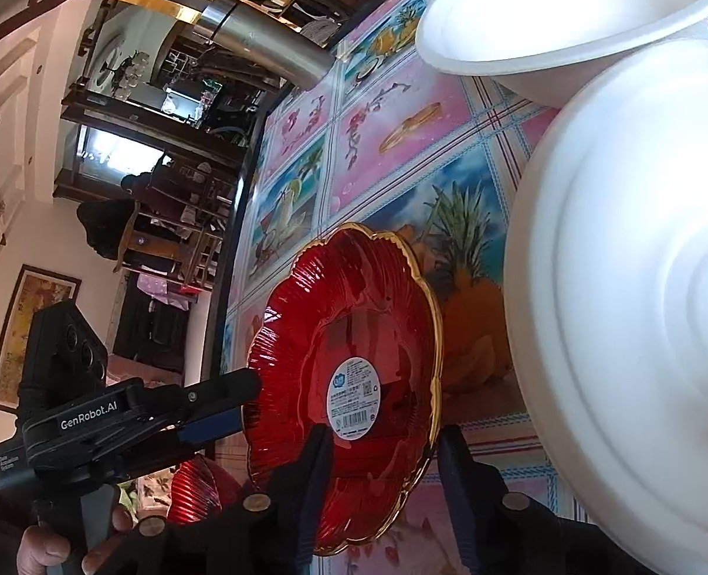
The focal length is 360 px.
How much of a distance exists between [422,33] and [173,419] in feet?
0.72

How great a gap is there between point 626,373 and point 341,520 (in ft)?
0.43

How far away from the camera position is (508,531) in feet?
0.20

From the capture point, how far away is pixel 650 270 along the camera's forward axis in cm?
7.9

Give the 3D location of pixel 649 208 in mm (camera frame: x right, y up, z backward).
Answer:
(83, 27, -77)

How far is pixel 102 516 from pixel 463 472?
186 mm

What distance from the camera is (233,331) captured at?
0.35 metres

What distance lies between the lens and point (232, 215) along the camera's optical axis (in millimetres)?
487

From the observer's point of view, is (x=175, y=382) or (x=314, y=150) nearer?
(x=314, y=150)

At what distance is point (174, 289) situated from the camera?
3.55 metres

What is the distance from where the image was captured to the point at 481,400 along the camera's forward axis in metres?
0.12

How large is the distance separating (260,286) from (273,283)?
0.097 feet

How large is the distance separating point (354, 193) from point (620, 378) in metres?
0.20

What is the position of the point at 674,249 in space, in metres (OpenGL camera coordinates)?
(0.096, 0.016, -0.077)

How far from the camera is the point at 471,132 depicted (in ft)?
0.56

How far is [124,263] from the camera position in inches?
77.12

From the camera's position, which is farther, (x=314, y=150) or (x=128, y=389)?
(x=314, y=150)

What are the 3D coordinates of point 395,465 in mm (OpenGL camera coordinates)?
(17, -74, -138)

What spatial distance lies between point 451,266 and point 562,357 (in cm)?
9.1

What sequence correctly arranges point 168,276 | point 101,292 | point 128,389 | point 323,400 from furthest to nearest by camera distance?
point 101,292
point 168,276
point 323,400
point 128,389

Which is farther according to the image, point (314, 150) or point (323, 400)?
point (314, 150)

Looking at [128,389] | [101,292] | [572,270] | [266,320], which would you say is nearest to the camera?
[572,270]

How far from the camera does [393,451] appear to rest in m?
0.15
